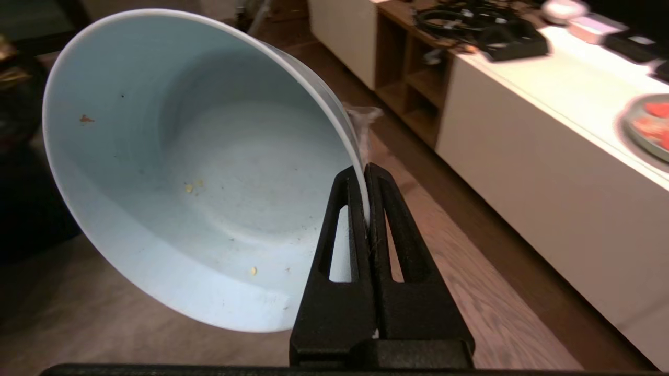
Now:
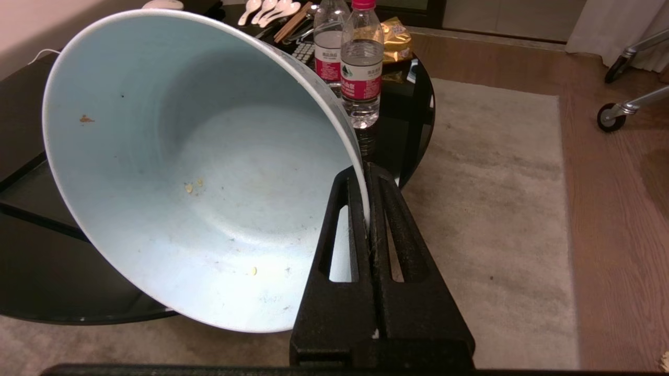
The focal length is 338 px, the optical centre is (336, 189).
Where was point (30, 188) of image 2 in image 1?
out of view
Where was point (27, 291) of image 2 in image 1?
out of view
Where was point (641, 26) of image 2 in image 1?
out of view
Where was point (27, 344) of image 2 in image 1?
out of view
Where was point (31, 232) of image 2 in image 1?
out of view
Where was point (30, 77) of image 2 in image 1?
out of view
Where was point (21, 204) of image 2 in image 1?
out of view
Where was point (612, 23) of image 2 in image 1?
out of view
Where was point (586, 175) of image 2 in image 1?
hidden
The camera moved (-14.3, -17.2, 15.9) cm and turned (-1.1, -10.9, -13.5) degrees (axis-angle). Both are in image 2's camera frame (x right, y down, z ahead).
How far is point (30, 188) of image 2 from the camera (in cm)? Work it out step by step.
Same point in image 1: out of view, so can't triangulate
Estimated depth ≈ 49.8 cm
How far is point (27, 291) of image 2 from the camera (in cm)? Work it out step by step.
Same point in image 1: out of view, so can't triangulate
Estimated depth ≈ 38.6 cm
